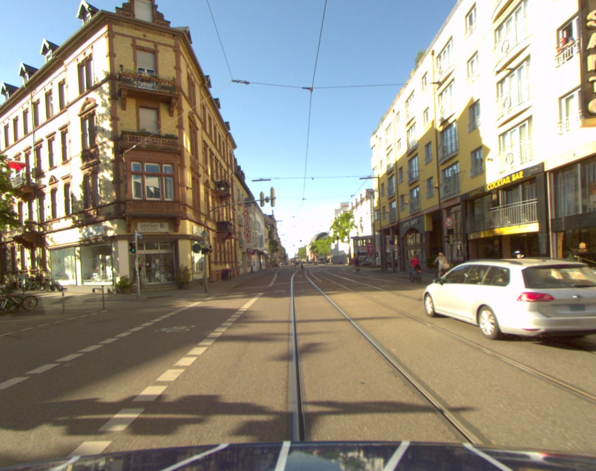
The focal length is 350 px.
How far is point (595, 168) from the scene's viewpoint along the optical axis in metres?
13.9

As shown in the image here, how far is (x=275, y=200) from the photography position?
2110 cm

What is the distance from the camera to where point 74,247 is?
23.3 m

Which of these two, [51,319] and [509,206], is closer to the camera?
[51,319]

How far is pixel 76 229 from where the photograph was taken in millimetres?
23360

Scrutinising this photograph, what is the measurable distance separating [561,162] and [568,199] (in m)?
1.56

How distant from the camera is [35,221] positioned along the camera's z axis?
89.2 feet

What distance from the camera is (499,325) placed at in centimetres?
582

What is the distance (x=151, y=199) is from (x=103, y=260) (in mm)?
6361

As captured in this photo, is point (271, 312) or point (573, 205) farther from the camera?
point (573, 205)

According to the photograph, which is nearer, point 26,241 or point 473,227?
point 473,227

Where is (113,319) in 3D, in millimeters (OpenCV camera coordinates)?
(-6308, 2894, 11532)

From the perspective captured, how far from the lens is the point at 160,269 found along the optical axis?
2270 centimetres

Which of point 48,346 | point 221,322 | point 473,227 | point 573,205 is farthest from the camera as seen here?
point 473,227

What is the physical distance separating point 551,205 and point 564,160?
1.91 metres

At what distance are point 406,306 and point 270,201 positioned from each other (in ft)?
38.9

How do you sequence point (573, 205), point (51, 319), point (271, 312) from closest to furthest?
point (271, 312) → point (51, 319) → point (573, 205)

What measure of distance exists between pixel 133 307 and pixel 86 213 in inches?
410

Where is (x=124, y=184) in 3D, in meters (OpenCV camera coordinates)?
(-10.39, -2.92, 20.86)

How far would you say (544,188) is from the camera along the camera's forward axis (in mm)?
15682

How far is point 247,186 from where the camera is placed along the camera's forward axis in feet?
176

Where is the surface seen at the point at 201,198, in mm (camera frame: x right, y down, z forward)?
(-7364, -2697, 26345)

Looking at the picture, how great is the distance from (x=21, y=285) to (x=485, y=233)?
34629mm
